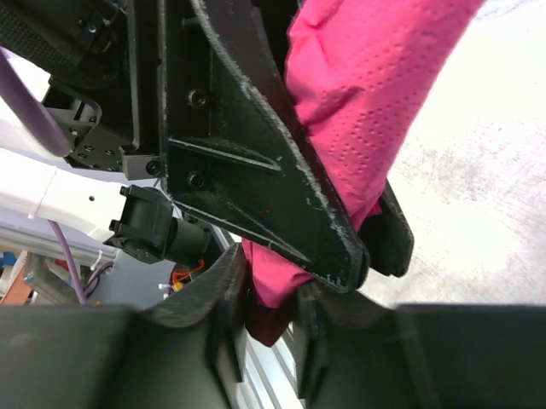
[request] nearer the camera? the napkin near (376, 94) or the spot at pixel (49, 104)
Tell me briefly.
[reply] I'd say the napkin near (376, 94).
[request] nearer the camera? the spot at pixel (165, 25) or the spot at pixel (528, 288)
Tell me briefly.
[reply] I'd say the spot at pixel (165, 25).
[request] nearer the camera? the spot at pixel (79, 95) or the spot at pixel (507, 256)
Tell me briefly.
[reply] I'd say the spot at pixel (79, 95).
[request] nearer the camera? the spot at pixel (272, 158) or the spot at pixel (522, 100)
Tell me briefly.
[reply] I'd say the spot at pixel (272, 158).
